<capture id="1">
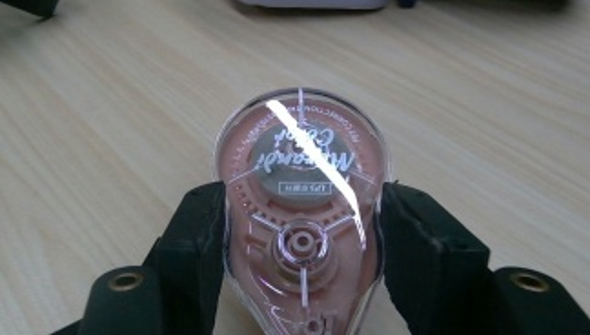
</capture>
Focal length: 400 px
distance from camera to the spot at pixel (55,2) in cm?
about 20.3 centimetres

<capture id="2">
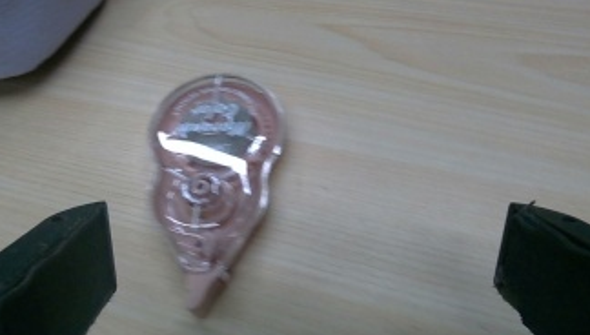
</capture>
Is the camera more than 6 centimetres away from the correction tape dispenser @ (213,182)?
yes

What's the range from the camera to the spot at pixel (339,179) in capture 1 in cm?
about 9.3 centimetres

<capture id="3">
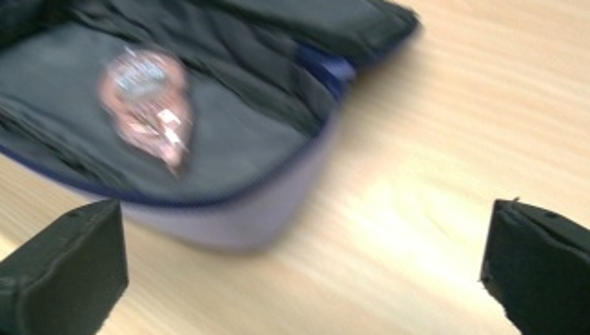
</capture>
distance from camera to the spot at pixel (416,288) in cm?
about 18.0 centimetres

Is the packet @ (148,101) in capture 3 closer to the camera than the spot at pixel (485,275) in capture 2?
no

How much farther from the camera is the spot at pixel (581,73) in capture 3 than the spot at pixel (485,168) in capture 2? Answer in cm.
11.0 centimetres

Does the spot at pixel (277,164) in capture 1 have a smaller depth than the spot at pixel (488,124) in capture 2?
yes

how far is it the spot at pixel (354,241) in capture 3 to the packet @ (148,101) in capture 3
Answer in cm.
about 14.3 centimetres

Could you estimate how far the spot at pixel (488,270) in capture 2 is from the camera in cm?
about 13.0 centimetres

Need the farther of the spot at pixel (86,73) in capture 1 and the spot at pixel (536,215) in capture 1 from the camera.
the spot at pixel (86,73) in capture 1

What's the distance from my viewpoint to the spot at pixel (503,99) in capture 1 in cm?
about 18.4 centimetres

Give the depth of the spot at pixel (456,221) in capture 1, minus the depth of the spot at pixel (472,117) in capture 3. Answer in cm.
-16.1 centimetres

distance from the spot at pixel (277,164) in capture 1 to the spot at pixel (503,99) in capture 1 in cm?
about 13.6 centimetres

